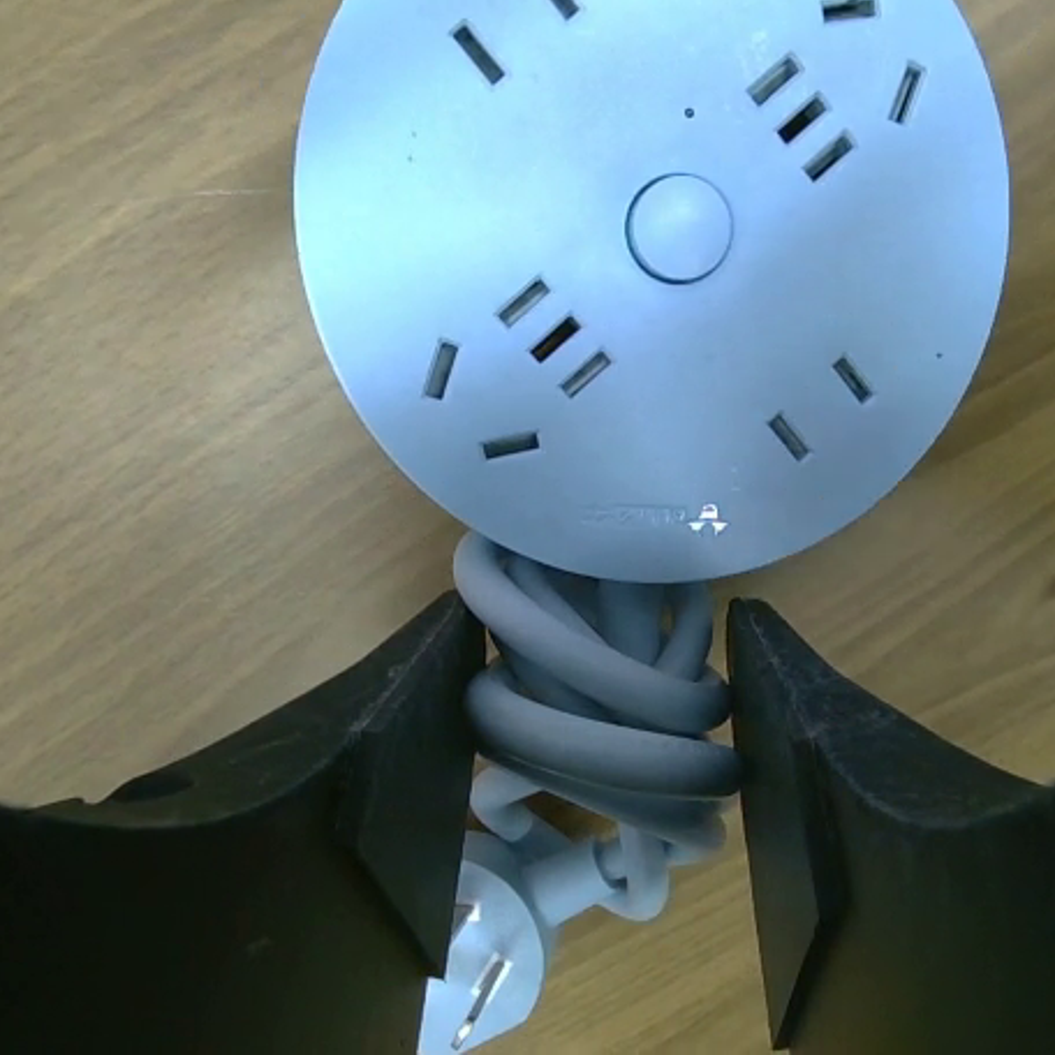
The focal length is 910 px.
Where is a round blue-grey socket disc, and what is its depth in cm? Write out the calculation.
Pixel: (651, 248)
Endpoints: (301, 262), (1005, 262)
Size in the image = 1005 - 301 = 704 px
True size: about 9.8 cm
Depth = focal length * true size / size in the image = 910 * 9.8 / 704 = 12.7 cm
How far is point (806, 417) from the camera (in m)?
0.13
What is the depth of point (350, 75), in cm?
11.3
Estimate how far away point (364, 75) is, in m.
0.11
